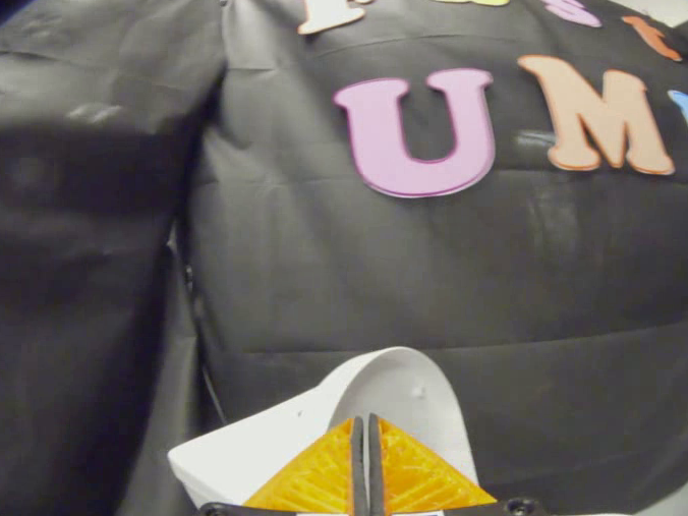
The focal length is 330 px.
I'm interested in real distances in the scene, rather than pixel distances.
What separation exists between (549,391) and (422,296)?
0.328 m

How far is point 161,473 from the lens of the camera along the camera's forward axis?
0.337 metres

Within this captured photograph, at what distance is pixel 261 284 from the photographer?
24.19 inches

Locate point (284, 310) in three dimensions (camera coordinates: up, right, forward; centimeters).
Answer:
(-11.1, -11.2, 60.5)

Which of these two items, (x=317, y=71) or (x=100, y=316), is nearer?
(x=100, y=316)

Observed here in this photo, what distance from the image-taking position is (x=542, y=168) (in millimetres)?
498

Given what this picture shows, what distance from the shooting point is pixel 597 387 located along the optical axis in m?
0.464

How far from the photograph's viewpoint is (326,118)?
62.0 centimetres

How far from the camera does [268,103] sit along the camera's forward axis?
649 millimetres

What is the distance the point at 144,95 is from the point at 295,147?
0.336m

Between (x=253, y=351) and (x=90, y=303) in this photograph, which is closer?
(x=90, y=303)

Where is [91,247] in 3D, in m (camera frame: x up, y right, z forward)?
(0.029, -0.355, 0.369)

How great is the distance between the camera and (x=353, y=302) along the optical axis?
0.589 metres

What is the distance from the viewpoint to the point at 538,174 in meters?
0.503

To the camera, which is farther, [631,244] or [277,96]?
[277,96]

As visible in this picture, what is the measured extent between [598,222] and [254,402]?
781 millimetres

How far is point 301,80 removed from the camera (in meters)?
0.637

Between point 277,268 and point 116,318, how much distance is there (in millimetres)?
310

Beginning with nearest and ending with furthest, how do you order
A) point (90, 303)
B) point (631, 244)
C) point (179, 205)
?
point (90, 303), point (631, 244), point (179, 205)

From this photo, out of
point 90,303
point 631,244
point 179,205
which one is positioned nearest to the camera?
point 90,303

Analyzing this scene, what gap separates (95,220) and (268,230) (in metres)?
0.325

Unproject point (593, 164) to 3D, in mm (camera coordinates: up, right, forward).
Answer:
(214, 445, 461)

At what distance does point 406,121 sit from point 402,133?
0.031 metres
